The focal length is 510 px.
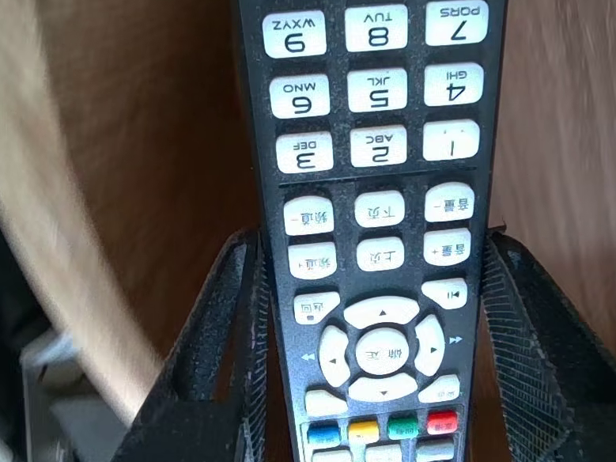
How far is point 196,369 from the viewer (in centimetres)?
8.7

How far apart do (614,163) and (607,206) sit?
1.8 cm

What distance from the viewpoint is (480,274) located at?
115 millimetres

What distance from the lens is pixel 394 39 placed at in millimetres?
97

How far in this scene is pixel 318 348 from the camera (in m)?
0.120

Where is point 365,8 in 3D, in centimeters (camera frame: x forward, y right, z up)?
(9.5, 1.0, 4.1)

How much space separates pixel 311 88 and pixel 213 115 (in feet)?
0.277

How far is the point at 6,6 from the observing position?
10.7 centimetres

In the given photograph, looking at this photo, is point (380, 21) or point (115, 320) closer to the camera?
point (380, 21)

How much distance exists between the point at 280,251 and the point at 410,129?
0.038 metres

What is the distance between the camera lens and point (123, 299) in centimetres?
13.4

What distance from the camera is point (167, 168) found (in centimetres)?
15.6

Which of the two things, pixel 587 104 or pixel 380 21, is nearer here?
pixel 380 21

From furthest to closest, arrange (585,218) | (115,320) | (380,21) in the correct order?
1. (585,218)
2. (115,320)
3. (380,21)

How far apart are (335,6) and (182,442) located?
0.078 meters

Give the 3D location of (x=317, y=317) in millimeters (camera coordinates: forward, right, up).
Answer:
(117, 2, -20)

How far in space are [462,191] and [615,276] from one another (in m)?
0.145

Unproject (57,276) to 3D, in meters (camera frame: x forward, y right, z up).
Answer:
(0.130, -0.063, -0.012)

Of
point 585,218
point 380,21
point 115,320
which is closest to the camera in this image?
point 380,21

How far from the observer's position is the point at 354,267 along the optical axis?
113 millimetres

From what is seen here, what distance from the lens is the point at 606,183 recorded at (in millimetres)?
195

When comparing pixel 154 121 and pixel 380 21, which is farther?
pixel 154 121

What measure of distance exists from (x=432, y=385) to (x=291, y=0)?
91 mm
